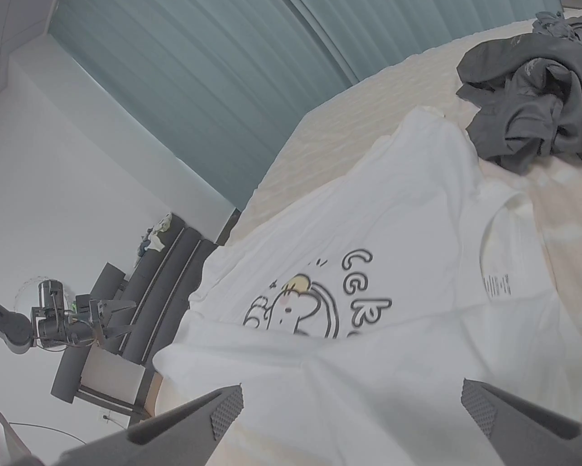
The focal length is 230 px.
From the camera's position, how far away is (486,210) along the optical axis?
16.8 centimetres

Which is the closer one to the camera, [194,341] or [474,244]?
[474,244]

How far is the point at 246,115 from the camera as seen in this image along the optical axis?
1.716 metres

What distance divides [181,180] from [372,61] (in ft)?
5.967

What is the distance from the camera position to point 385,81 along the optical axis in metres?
0.781

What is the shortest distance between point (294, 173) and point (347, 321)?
53.0 cm

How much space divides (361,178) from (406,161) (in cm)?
8.3

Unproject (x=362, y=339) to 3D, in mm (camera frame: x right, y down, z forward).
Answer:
(61, 93, 186)

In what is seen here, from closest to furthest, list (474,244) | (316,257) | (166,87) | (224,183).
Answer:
(474,244) < (316,257) < (166,87) < (224,183)

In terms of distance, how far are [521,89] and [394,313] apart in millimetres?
317

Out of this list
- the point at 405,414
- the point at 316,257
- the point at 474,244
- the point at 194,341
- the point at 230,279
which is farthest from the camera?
the point at 230,279

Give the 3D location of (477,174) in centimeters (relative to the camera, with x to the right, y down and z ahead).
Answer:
(18.6, -6.8, 19.3)

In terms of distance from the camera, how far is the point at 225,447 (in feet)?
0.728

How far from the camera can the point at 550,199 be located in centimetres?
13.8

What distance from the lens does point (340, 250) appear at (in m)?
0.302

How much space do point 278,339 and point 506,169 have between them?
34.1 cm

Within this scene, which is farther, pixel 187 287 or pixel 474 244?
pixel 187 287

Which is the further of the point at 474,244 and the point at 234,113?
the point at 234,113

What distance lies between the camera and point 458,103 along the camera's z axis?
1.164 feet

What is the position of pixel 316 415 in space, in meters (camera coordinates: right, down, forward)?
(0.015, 0.159, 0.169)

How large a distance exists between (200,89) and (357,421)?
2.050 meters

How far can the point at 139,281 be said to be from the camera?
5.454ft

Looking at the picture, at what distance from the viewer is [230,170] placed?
2.164 meters
